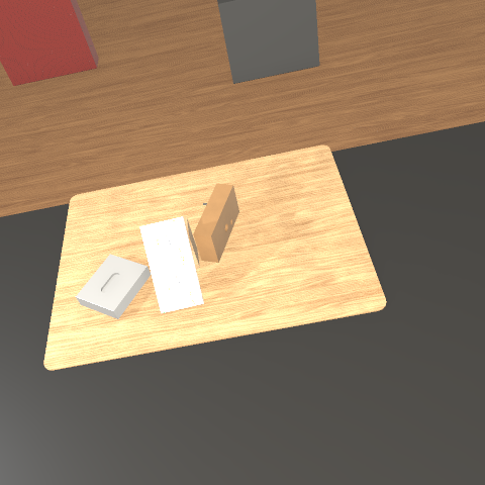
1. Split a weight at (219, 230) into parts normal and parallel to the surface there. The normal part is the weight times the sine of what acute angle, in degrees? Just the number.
1
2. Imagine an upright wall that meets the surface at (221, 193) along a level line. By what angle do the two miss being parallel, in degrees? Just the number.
90
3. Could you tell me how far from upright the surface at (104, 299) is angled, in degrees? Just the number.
90
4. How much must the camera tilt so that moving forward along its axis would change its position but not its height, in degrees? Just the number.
47
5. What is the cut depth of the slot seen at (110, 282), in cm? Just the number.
0.4
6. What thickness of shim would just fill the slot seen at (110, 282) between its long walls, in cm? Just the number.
1.6
